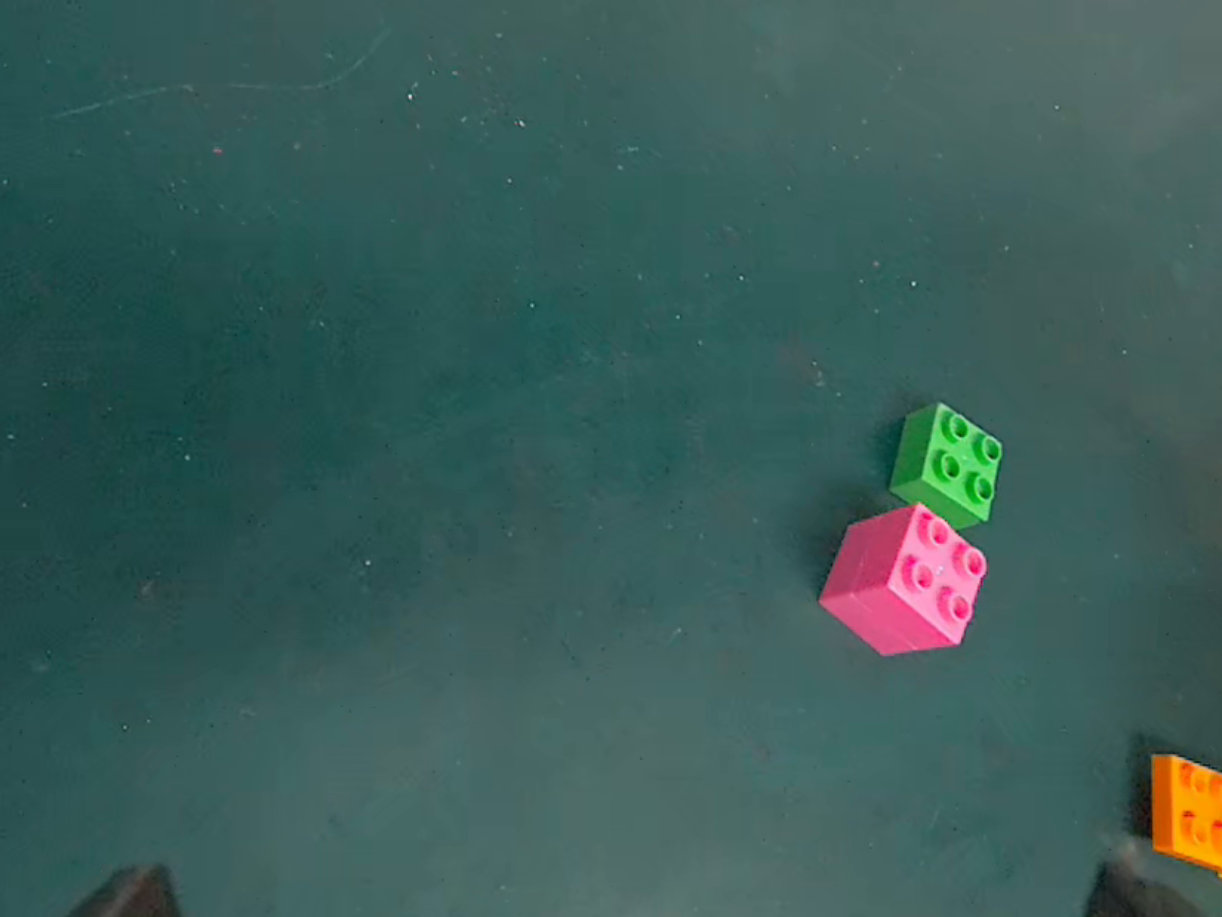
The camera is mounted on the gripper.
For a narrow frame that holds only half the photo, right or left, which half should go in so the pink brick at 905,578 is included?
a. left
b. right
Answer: b.
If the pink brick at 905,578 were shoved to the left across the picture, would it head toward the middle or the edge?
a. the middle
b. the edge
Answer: a.
